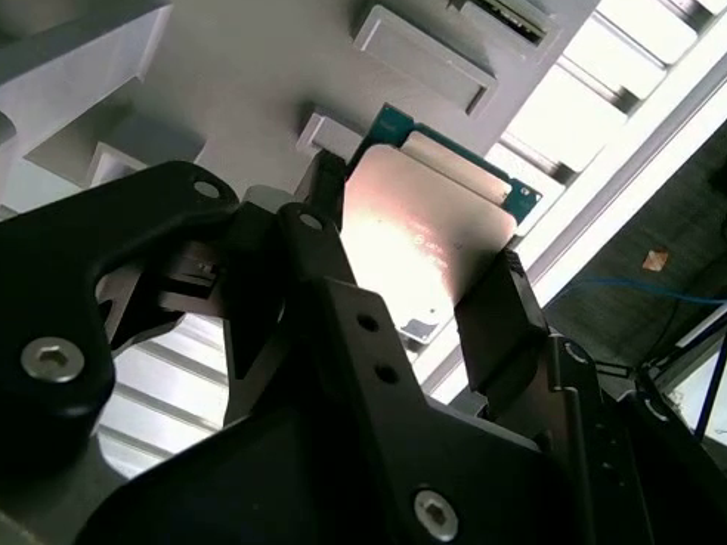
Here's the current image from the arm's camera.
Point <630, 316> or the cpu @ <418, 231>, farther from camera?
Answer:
point <630, 316>
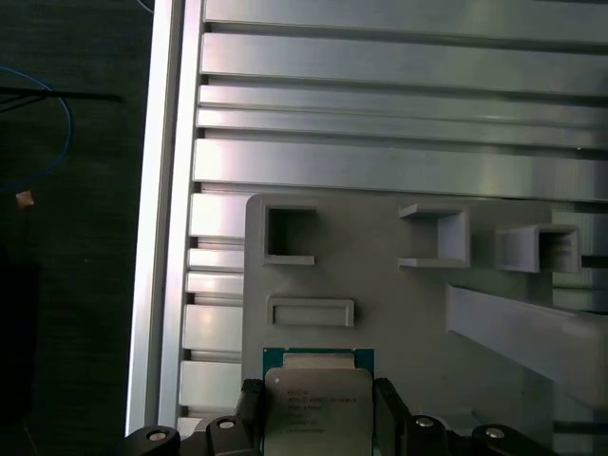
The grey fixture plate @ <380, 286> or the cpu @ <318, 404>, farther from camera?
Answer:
grey fixture plate
